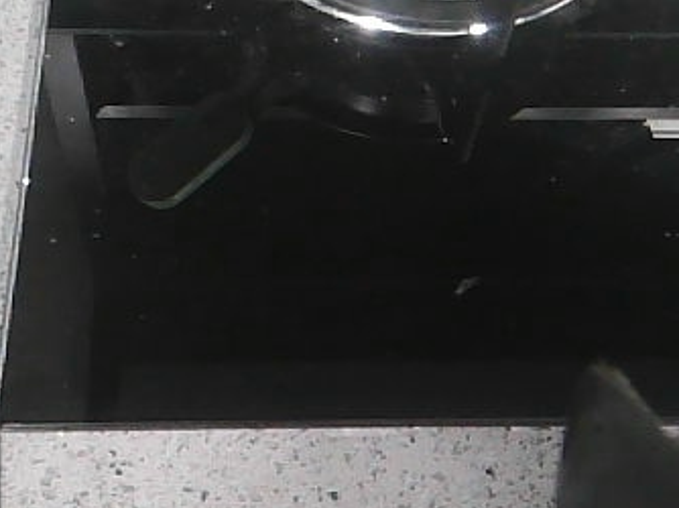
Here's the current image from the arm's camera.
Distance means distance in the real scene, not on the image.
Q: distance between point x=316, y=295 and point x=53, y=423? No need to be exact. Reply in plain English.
About 90 mm apart.
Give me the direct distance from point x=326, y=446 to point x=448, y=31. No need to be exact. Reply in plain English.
approx 167 mm
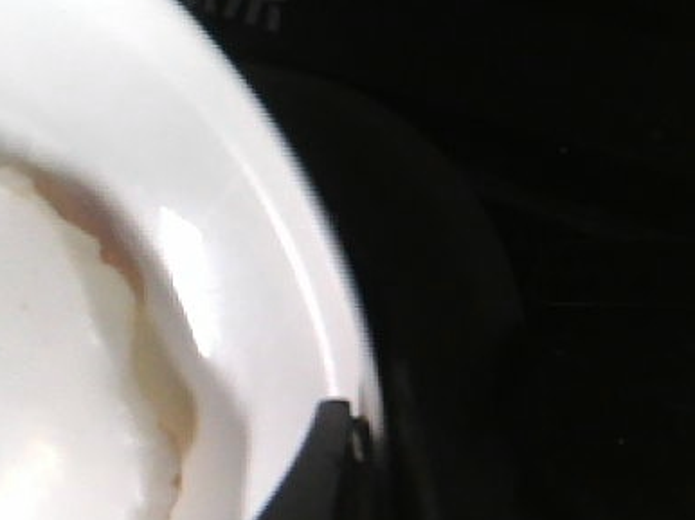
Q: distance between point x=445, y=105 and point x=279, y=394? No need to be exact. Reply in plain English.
About 76 mm apart.
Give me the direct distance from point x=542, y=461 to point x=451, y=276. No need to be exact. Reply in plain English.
approx 38 mm
